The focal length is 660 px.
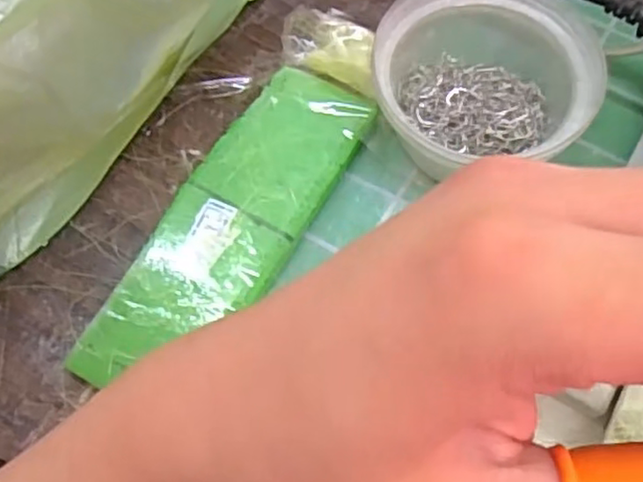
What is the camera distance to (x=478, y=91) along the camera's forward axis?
31.6 centimetres

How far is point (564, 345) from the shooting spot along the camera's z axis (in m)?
0.10

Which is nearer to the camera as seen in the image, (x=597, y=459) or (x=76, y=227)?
(x=597, y=459)

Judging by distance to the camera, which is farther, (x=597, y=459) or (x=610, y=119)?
(x=610, y=119)

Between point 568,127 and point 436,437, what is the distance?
205 millimetres

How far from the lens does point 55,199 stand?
0.32m

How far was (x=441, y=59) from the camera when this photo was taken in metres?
0.33

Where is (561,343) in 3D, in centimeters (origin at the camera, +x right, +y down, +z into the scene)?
(3.5, 1.5, 9.5)

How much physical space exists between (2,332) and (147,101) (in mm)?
125

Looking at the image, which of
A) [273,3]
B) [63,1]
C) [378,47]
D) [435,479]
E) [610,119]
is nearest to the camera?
[435,479]

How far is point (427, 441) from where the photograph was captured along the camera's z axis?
0.11m

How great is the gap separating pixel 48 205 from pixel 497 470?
260 mm

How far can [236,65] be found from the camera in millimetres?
354

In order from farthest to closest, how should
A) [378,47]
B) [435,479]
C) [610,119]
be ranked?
[610,119], [378,47], [435,479]

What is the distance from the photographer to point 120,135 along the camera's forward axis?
1.034ft

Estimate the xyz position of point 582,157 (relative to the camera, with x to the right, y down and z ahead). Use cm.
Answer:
(13.2, -4.3, 33.2)

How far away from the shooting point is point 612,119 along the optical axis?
33.8cm

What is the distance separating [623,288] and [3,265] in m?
0.28

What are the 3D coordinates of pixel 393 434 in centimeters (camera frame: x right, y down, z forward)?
(1.2, 3.2, 10.9)

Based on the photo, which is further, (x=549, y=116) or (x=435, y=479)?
(x=549, y=116)

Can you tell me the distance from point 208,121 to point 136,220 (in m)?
0.06

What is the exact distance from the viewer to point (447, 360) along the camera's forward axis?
0.10m

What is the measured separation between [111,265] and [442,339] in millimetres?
240
